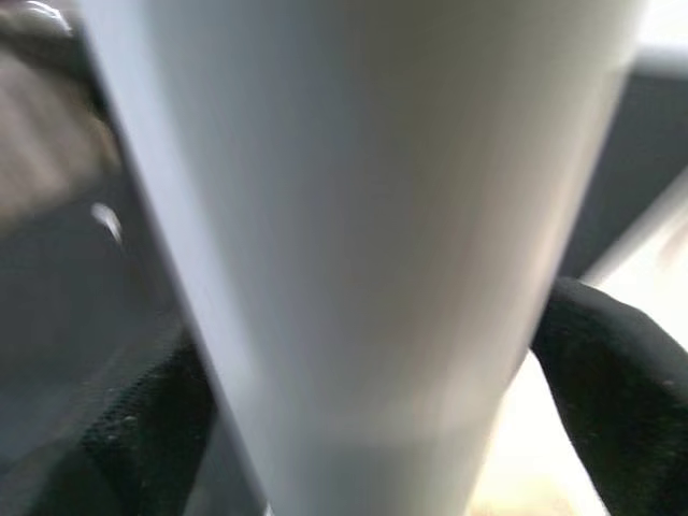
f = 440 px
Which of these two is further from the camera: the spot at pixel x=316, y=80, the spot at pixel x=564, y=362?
spot at pixel x=564, y=362
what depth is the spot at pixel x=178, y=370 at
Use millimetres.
67
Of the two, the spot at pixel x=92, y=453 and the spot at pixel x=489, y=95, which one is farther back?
spot at pixel x=92, y=453
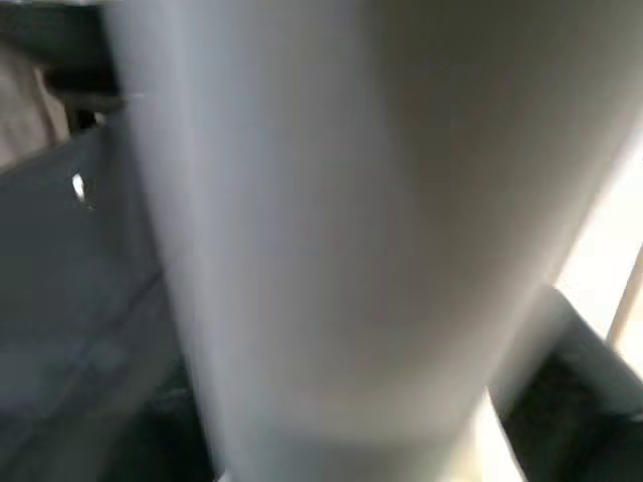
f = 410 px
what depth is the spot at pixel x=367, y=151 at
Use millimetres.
43
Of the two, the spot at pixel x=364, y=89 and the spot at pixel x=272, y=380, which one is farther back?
spot at pixel x=272, y=380
